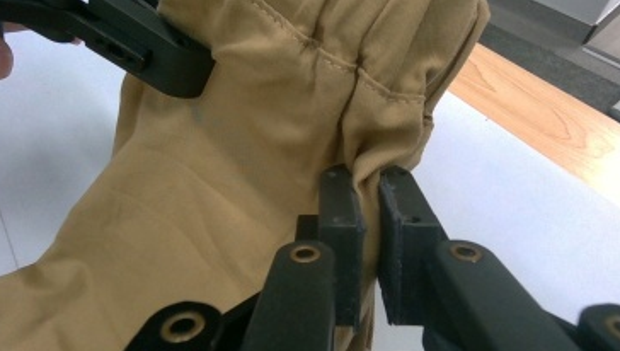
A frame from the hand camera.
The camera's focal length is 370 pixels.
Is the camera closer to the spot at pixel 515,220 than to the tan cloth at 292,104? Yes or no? no
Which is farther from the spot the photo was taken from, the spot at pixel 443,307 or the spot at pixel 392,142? spot at pixel 392,142
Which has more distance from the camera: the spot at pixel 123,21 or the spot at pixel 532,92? spot at pixel 532,92
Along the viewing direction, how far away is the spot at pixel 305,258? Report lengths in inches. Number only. 2.7
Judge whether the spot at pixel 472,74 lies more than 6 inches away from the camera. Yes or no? yes
